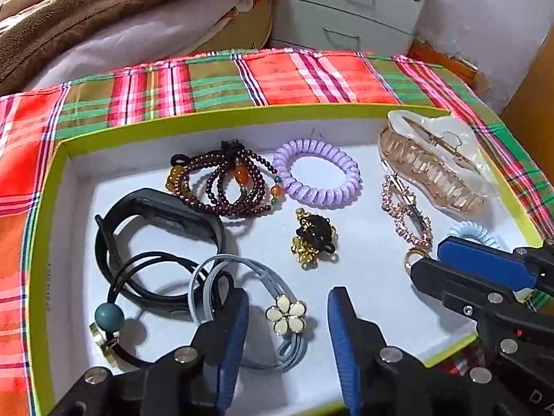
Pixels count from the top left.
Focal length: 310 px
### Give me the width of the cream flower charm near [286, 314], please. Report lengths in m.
0.016 meters

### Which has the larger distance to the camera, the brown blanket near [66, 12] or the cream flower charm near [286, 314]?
The brown blanket

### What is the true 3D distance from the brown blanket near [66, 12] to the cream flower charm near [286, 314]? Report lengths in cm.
49.1 centimeters

